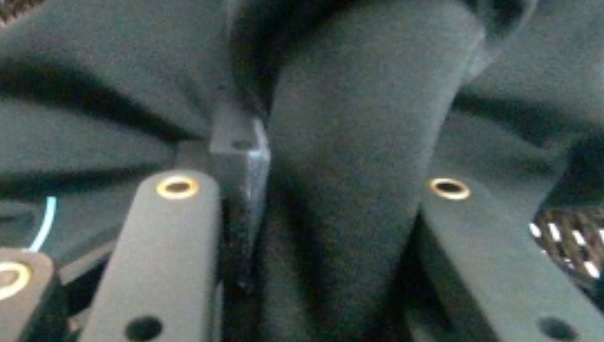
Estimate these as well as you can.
(1) Which one is closer up, the spot at pixel (126, 144) or the spot at pixel (244, 162)?
A. the spot at pixel (126, 144)
B. the spot at pixel (244, 162)
Solution: B
(2) What depth does the camera see the garment seen at (361, 119) at? Roughly is fine.
Solution: 3in
(3) Estimate the distance between the camera and the spot at pixel (211, 229).
A. 2in
B. 3in
Solution: B
(4) How much distance separates the camera from the spot at pixel (244, 215)?
A. 2in
B. 5in
C. 3in
D. 8in
Solution: C
(5) What is the depth value of the spot at pixel (450, 226)?
A. 3in
B. 6in
C. 1in
Solution: A
